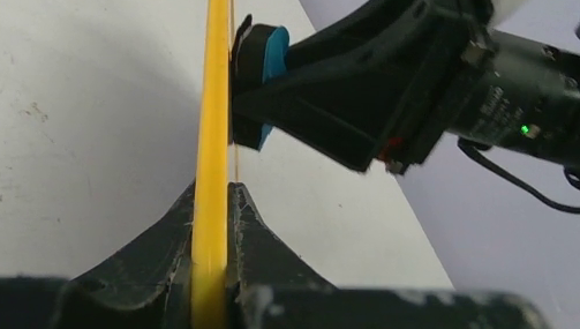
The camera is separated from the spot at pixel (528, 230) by 0.75 m.
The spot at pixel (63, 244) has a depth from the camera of 0.30 m.
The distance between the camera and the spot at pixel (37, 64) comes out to 0.35 m.
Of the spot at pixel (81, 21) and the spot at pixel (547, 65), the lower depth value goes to the spot at pixel (547, 65).
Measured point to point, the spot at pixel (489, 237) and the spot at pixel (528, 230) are 0.05 m apart.
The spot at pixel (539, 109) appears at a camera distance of 0.25 m.
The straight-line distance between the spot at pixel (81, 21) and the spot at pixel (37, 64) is 0.08 m.
